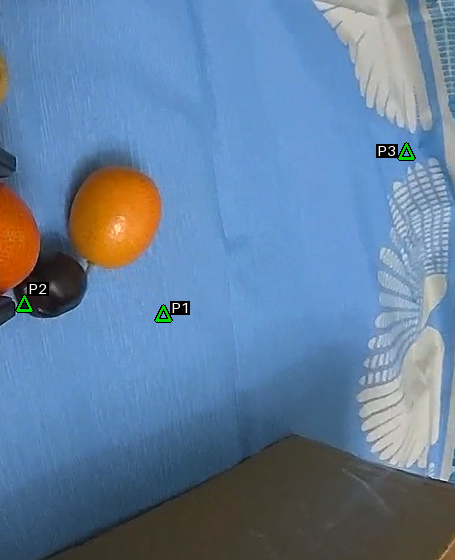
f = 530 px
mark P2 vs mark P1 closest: mark P2
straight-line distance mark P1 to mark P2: 74 millimetres
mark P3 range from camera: 397 millimetres
